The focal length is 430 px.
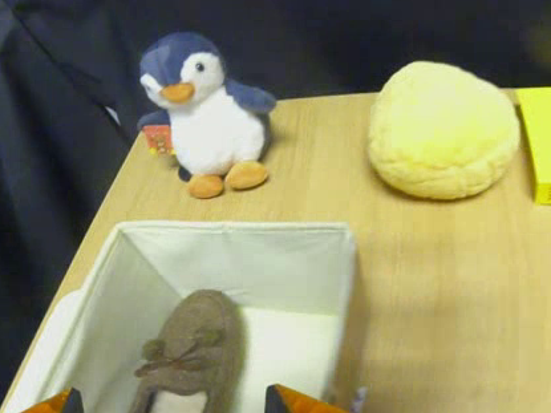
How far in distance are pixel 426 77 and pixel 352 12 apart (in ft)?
0.752

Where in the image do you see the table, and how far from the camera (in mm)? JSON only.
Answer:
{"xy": [503, 307], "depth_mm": 374}

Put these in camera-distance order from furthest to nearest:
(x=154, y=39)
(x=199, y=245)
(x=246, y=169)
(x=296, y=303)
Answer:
(x=154, y=39) > (x=246, y=169) > (x=296, y=303) > (x=199, y=245)

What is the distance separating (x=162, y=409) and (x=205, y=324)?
9.3 cm

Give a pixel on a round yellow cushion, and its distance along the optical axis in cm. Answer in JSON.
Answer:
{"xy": [445, 129], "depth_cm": 39.9}

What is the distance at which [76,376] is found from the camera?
26.6 cm

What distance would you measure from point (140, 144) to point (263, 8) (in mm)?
334

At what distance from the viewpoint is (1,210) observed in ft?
2.601

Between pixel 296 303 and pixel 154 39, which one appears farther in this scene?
pixel 154 39

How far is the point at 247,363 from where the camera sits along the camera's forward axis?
1.242 feet

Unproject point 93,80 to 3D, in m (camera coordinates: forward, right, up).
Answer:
(0.821, -0.368, 0.310)

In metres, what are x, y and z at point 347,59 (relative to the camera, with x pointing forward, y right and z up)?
(0.664, 0.126, 0.268)

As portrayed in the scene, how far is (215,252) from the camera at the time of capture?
327 millimetres

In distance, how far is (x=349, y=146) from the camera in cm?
56.8

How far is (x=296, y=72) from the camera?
2.361 feet

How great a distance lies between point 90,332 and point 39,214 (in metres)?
0.664

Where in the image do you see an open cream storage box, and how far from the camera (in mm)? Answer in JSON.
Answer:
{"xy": [298, 254], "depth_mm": 306}

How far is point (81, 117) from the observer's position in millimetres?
860

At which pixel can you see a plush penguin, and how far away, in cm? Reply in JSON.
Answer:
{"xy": [206, 116], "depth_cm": 50.0}

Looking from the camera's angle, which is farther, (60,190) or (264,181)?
(60,190)

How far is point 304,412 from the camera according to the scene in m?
0.122
